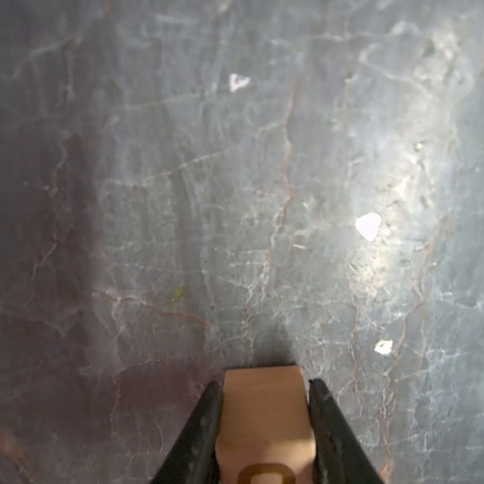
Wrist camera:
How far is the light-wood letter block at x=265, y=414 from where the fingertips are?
0.011 m
